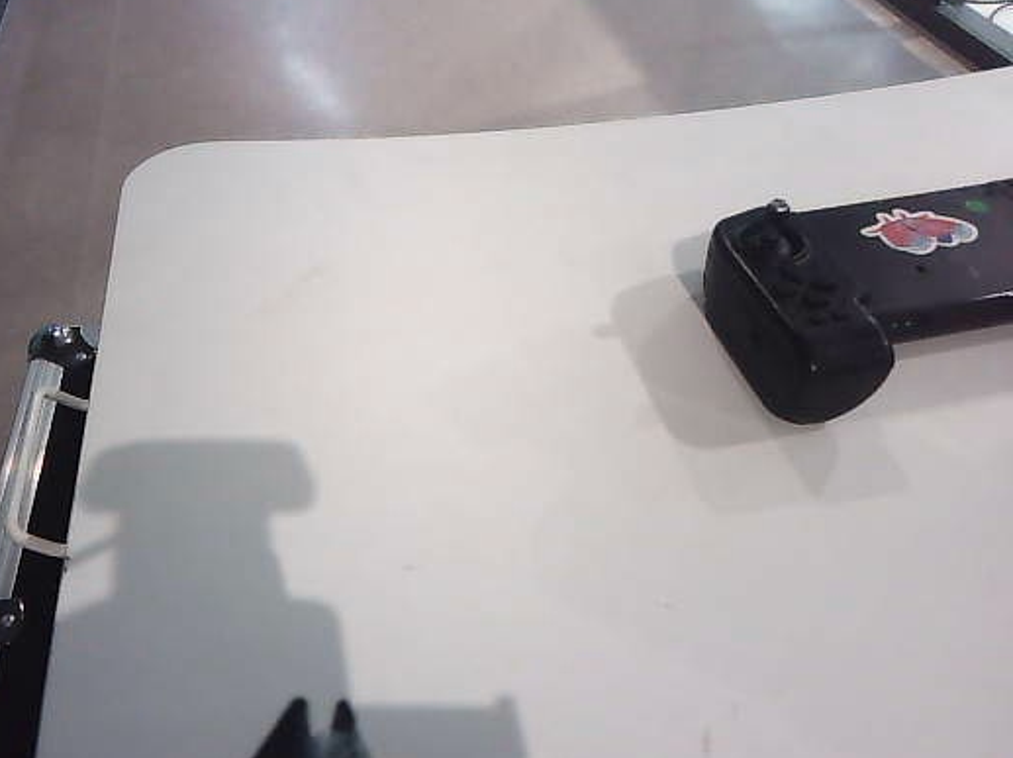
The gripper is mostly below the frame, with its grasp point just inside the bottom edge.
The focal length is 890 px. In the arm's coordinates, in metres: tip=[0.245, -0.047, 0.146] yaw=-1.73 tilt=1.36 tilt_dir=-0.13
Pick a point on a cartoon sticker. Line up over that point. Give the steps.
Cartoon sticker: pixel (919, 234)
Where the gripper would land: below the picture
Error right in the picture ≈ 0.230 m
Error up in the picture ≈ 0.315 m
Picture right, in the arm's axes = (cos(yaw), sin(yaw)) = (cos(-1.73), sin(-1.73)) = (-0.159, -0.987)
Picture up, in the arm's axes = (-sin(yaw), cos(yaw)) = (0.987, -0.159)
Move = error right * picture right + error up * picture up = 0.230 * (-0.159, -0.987) + 0.315 * (0.987, -0.159) = (0.274, -0.277) m
Target = tip + move = (0.245, -0.047) + (0.274, -0.277) = (0.519, -0.324) m
Length of the move = sqrt(0.274^2 + (-0.277)^2) = 0.390 m
Lined up before moving (within 0.02 m)? 0.390 >= 0.02, so no
